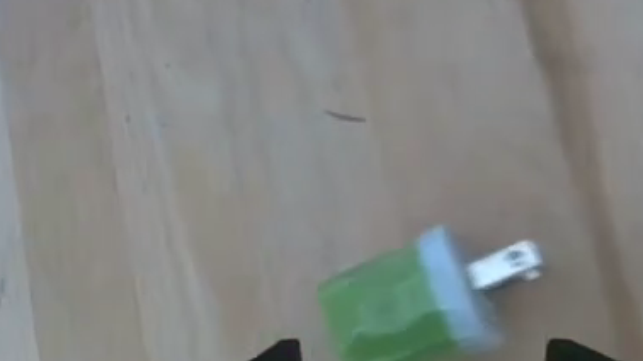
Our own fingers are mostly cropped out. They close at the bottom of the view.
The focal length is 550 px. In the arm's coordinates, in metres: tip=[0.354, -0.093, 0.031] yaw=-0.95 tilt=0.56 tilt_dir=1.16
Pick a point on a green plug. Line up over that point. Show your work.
Green plug: pixel (400, 312)
Going straight down, the gripper lands at: (433, 354)
Error right in the image ≈ -0.007 m
Error up in the image ≈ 0.010 m
Image right, in the arm's axes = (cos(yaw), sin(yaw)) = (cos(-0.95), sin(-0.95)) = (0.582, -0.813)
Image up, in the arm's axes = (-sin(yaw), cos(yaw)) = (0.813, 0.582)
Move = error right × image right + error up × image up = -0.007 × (0.582, -0.813) + 0.010 × (0.813, 0.582) = (0.004, 0.012) m
Goal = tip + move = (0.354, -0.093) + (0.004, 0.012) = (0.358, -0.081) m
Length of the move = √(0.004² + 0.012²) = 0.013 m
Lined up to begin with (within 0.02 m)? 0.013 < 0.02, so yes
